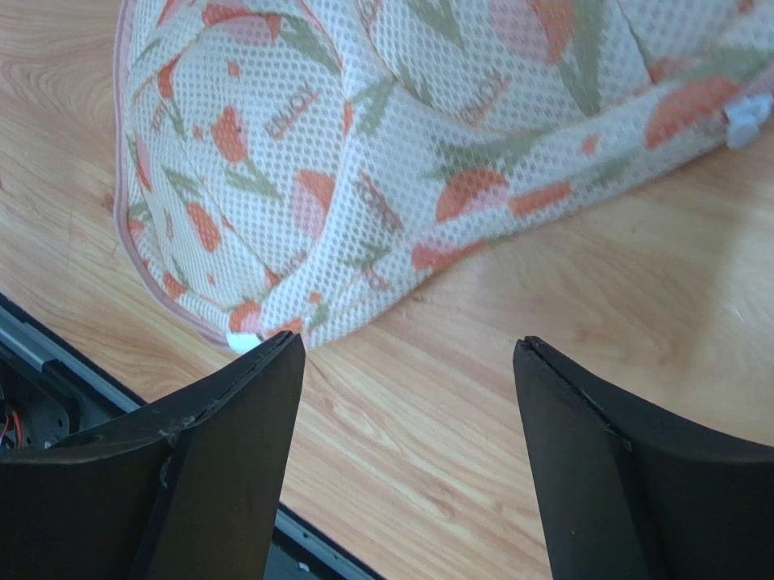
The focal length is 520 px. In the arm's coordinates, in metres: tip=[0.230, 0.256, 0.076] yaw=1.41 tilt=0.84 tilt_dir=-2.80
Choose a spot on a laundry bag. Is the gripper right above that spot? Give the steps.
Laundry bag: at (359, 134)
Going straight down, the gripper lands at: (485, 307)
Offset right in the picture ≈ -0.034 m
Offset up in the picture ≈ 0.064 m
Picture right, in the arm's axes = (cos(yaw), sin(yaw)) = (cos(1.41), sin(1.41)) = (0.160, 0.987)
Picture up, in the arm's axes = (-sin(yaw), cos(yaw)) = (-0.987, 0.160)
Move = offset right · picture right + offset up · picture up = -0.034 · (0.160, 0.987) + 0.064 · (-0.987, 0.160) = (-0.069, -0.023) m
Target = tip + move = (0.230, 0.256) + (-0.069, -0.023) = (0.161, 0.233) m
Length of the move = √((-0.069)² + (-0.023)²) = 0.073 m
Lined up (within 0.02 m)? 0.073 ≥ 0.02, so no
